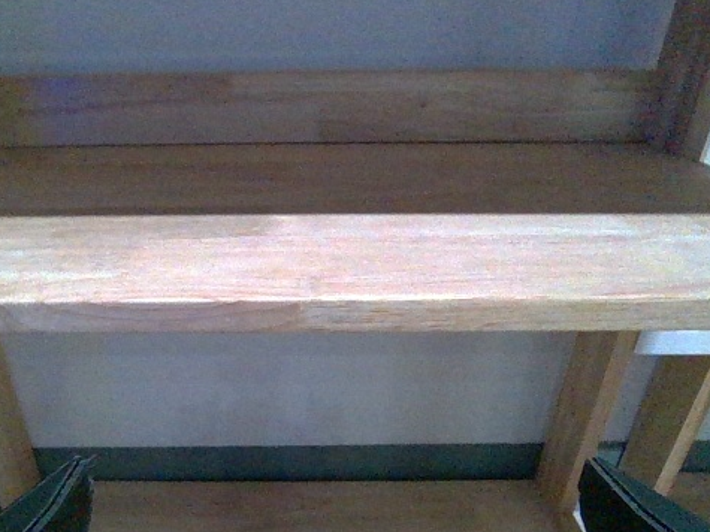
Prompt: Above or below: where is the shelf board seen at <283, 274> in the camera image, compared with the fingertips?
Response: above

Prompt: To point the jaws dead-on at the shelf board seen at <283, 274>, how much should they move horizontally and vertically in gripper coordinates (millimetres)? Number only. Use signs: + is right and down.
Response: (-8, 45)

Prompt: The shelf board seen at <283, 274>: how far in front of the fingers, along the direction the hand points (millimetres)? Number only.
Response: 192

